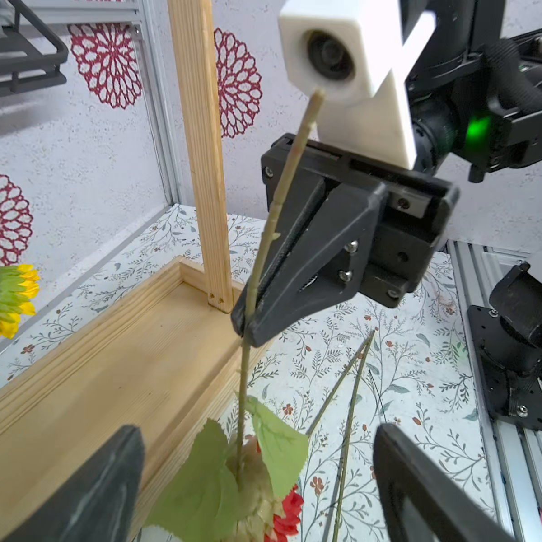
Question: Determine the axial distance between the fingertips and the flower stem at pixel (348, 430). Reply in plain English.
Answer: I'd say 19 cm.

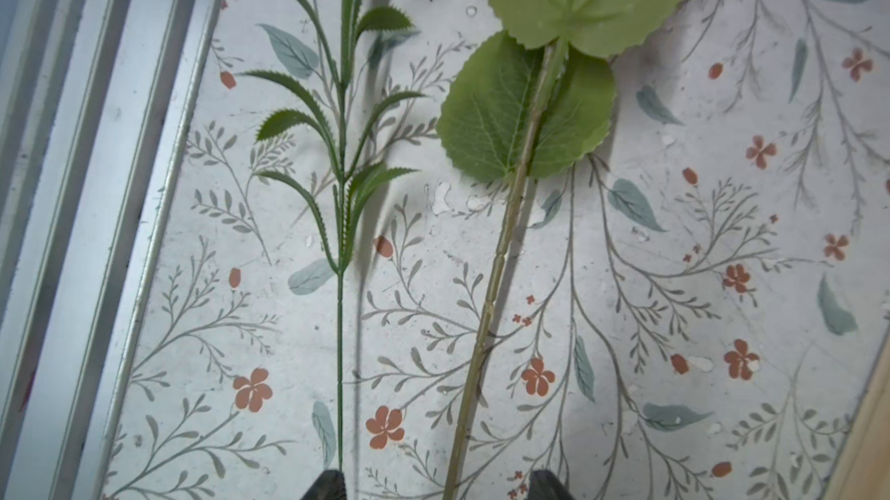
Question: Determine the axial distance between the fingertips and the red flower at pixel (537, 376). Reply in plain English.
Answer: I'd say 7 cm.

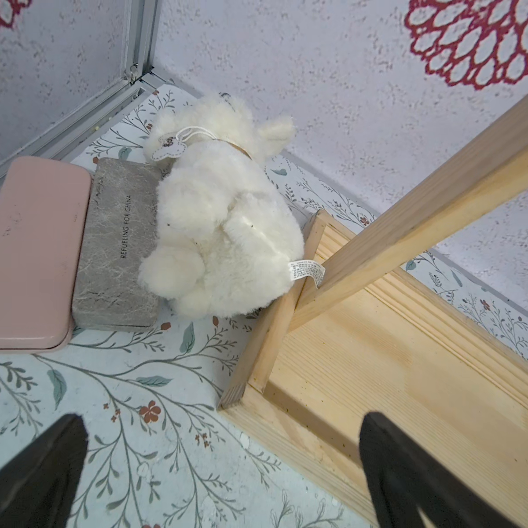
Question: Determine the axial distance between the fingertips and the white plush toy at pixel (229, 232). Reply in plain English.
Answer: I'd say 14 cm.

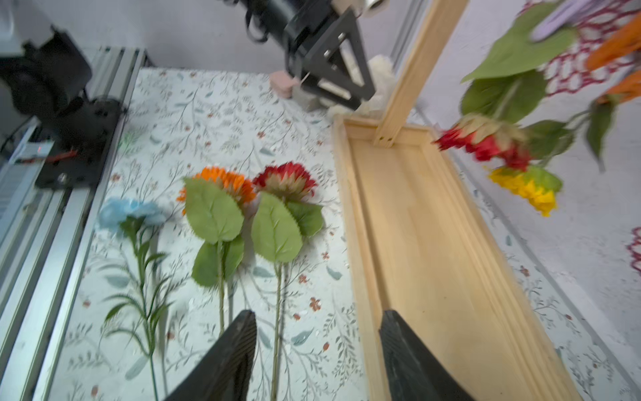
Question: Determine the axial distance between the fingertips and the yellow flower at pixel (535, 184). Reply in plain English.
Answer: I'd say 19 cm.

